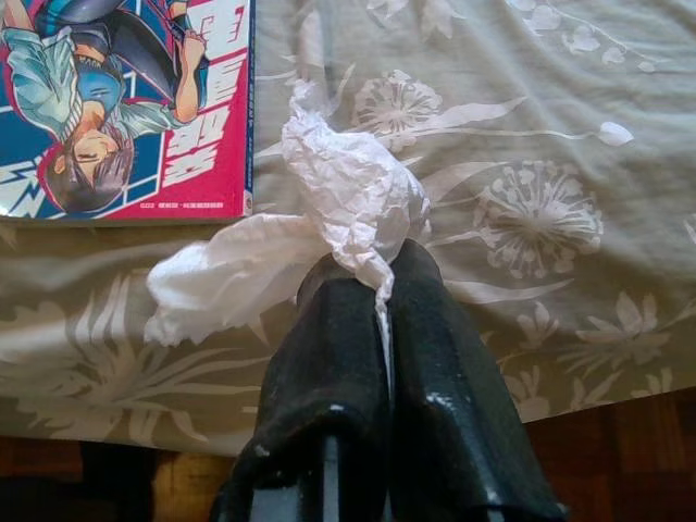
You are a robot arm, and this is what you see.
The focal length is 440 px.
Can you tell how far the grey floral bed sheet at <544, 129> is from the camera? Give it in cm. A rough figure will do. Return JSON.
=> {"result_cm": 26}
How far away does the crumpled white tissue at <348, 190> sit from the point where this was shot? Give it in cm. A rough figure will do. Return JSON.
=> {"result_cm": 8}
What depth does the camera see the spot at pixel <491, 63> at? Give it in cm. A rough figure will do. Return JSON.
=> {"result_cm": 27}
Could you work out the distance between the spot at pixel <687, 33> and the crumpled white tissue at <348, 190>? Give it in cm. A rough figure will do. Return JSON.
=> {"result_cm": 33}
Find the depth of the spot at pixel <687, 33>. Give it in cm. A rough figure will do. Return JSON.
=> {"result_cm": 28}
Taking depth into account, what's the distance between the grey floral bed sheet at <544, 129> and the spot at pixel <491, 63>? Give it in cm. A rough figure will do. Return JSON.
=> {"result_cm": 5}
Guess how far the spot at pixel <635, 92> is from the lens. Give it in cm. A rough figure will do. Return JSON.
=> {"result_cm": 27}
In this picture, how far from the camera is the spot at pixel <283, 196>? Give it in cm. A rough figure will do. Return JSON.
=> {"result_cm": 24}
